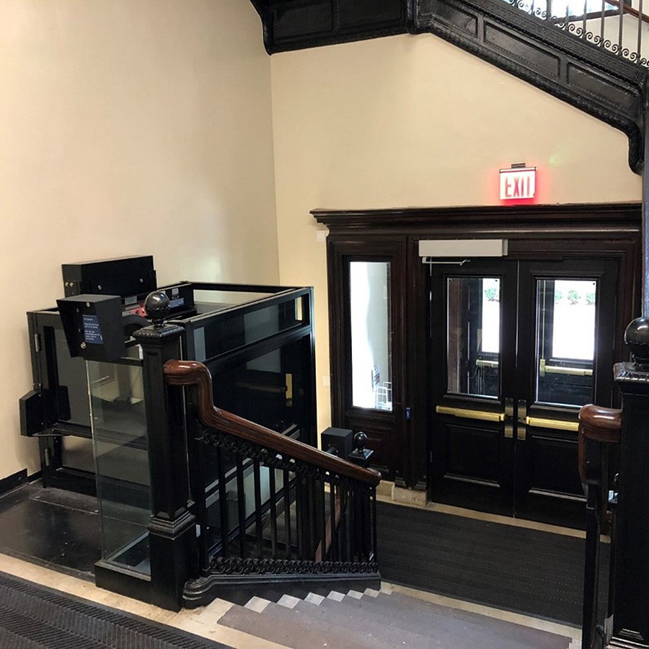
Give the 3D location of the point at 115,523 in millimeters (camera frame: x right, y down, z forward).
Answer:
(-827, 787, 2477)

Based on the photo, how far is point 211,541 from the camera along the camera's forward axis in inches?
118

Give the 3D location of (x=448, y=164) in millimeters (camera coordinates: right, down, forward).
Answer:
(1025, -1323, 5156)

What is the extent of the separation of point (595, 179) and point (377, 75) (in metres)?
1.98

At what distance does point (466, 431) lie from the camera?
5.57 metres

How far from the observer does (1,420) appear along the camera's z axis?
10.9 feet

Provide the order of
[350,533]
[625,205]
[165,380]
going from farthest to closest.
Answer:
[625,205]
[350,533]
[165,380]

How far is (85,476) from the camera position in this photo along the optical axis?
10.8 feet

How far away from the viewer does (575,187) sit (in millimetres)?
4742

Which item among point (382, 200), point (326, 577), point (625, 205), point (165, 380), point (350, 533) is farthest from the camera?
point (382, 200)

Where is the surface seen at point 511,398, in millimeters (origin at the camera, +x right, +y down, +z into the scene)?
(1599, 631, 5344)

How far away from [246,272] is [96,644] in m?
3.74

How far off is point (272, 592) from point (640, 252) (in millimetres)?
3565

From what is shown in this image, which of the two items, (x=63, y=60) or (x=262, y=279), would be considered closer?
(x=63, y=60)

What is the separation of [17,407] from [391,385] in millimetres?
3287

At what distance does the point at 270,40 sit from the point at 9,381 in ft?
12.4

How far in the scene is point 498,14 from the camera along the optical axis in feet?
15.1

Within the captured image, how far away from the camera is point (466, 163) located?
16.7 ft

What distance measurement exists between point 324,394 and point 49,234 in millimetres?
3150

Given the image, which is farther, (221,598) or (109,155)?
(109,155)

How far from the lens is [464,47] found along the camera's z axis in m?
4.87

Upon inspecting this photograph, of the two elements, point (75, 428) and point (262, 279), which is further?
point (262, 279)

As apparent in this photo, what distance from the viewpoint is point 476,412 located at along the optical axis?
18.0ft
